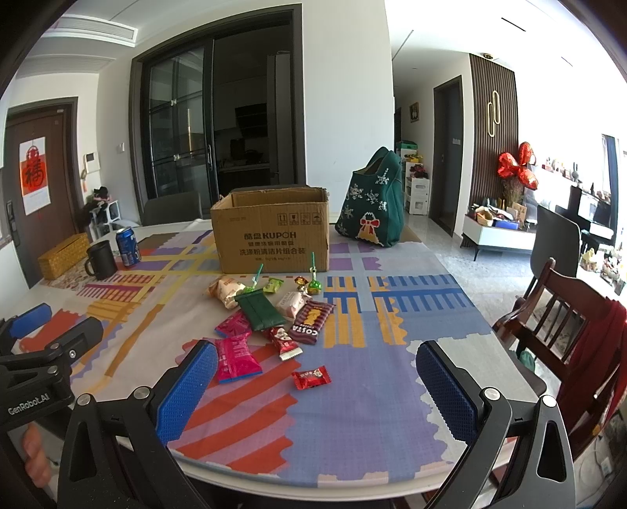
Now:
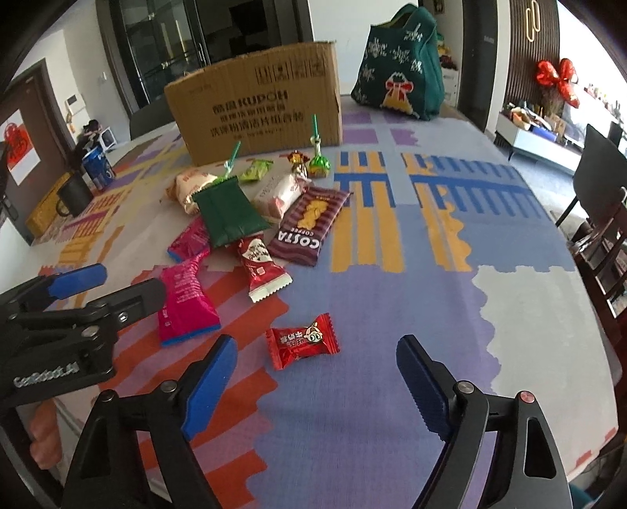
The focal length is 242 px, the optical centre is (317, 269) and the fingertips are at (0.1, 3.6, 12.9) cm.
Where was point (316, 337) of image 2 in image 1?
[319, 374]
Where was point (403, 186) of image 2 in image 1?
[367, 300]
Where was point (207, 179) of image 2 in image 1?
[240, 286]
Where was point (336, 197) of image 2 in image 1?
[326, 307]
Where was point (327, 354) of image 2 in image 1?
[325, 384]
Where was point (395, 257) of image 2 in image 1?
[360, 340]
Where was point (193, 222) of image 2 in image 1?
[234, 313]
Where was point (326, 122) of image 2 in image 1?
[319, 256]
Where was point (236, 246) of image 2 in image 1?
[268, 331]
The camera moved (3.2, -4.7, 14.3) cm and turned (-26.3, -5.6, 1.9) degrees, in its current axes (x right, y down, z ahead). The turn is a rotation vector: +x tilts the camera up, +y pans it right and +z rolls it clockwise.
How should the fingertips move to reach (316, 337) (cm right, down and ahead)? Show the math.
Same point in image 1: (319, 374)
Lens distortion: too large to triangulate
Depth ≈ 13.8 cm
Right of the camera = (x − centre x) × depth ÷ focal length = (316 − 317) × 13.8 ÷ 242 = -0.1 cm
Down from the camera = (y − centre y) × depth ÷ focal length = (337 − 269) × 13.8 ÷ 242 = 3.9 cm
Offset = (right, down, depth) − fingertips = (-0.1, 3.9, 13.8) − (0.1, 3.6, 12.9) = (-0.2, 0.3, 0.9) cm
Between the fingers? maybe
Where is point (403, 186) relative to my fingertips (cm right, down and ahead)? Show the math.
Same point in image 1: (367, 300)
Lens distortion: small
With the camera's turn undone = (367, 300) rotated by (26.3, 5.6, -1.9) degrees = (395, 183)
Disparity in x = 395 − 403 = -8 px, too small to triangulate
Depth ≈ 23.4 cm
Right of the camera ≈ 9.2 cm
Down from the camera ≈ -8.8 cm
Offset = (right, down, depth) − fingertips = (9.2, -8.8, 23.4) − (0.1, 3.6, 12.9) = (9.1, -12.4, 10.5) cm
Between the fingers? no
